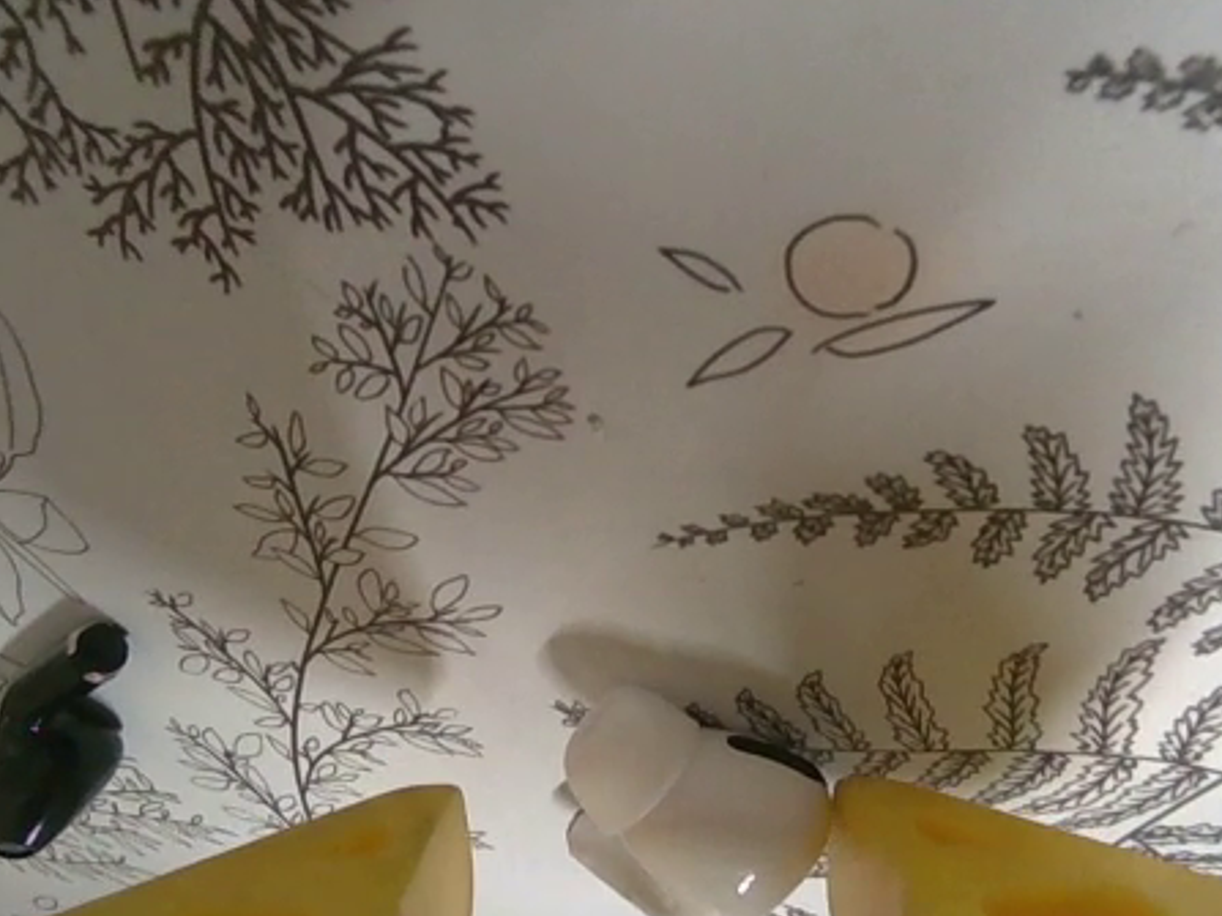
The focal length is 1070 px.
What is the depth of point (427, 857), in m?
0.078
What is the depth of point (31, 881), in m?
0.172
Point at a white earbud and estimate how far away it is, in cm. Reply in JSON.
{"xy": [698, 824], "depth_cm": 8.5}
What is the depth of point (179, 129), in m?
0.064
